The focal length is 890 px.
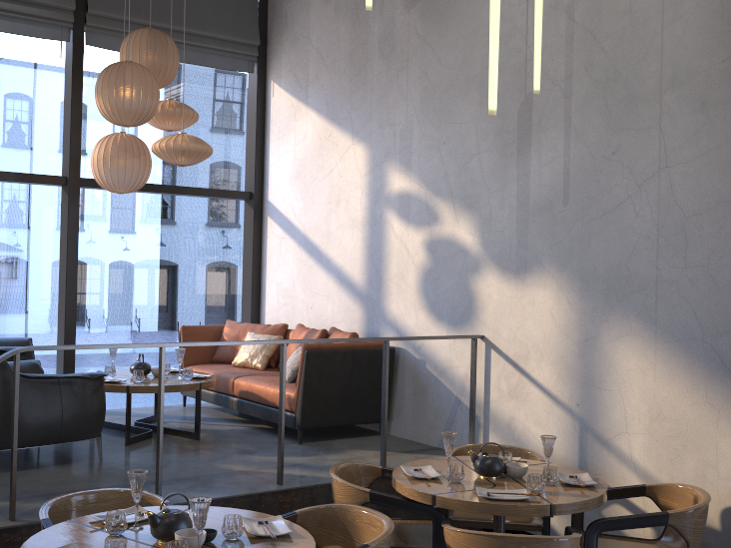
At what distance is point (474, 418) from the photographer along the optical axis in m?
6.11

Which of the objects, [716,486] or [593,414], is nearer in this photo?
[716,486]

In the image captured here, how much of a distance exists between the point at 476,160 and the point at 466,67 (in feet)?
2.26

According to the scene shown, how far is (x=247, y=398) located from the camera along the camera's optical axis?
23.2ft

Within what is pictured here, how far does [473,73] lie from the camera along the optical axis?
6280 mm

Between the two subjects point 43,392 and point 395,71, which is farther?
point 395,71

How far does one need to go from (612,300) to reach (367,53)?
3.19 m

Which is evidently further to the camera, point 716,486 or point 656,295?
point 656,295

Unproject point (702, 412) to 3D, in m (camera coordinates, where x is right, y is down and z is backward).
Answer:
(1.80, 0.74, -4.79)

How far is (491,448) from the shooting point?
5517 mm

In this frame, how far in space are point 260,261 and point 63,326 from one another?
6.57 ft

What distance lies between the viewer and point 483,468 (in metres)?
4.58

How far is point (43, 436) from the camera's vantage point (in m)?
5.34

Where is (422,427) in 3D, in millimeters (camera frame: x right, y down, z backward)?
(429, 1151, -6654)

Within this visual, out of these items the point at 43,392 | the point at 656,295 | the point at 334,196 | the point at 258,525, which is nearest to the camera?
the point at 258,525

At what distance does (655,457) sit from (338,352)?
2406mm

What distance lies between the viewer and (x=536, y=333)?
5753 millimetres

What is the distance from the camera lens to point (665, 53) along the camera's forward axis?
5.01 m

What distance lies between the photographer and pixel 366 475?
4956 millimetres

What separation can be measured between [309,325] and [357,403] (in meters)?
1.44

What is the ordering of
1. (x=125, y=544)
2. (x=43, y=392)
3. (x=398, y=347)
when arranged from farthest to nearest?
(x=398, y=347), (x=43, y=392), (x=125, y=544)

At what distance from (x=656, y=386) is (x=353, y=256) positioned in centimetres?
307

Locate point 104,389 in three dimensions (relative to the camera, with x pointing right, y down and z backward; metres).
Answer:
(-1.70, 0.75, -5.74)
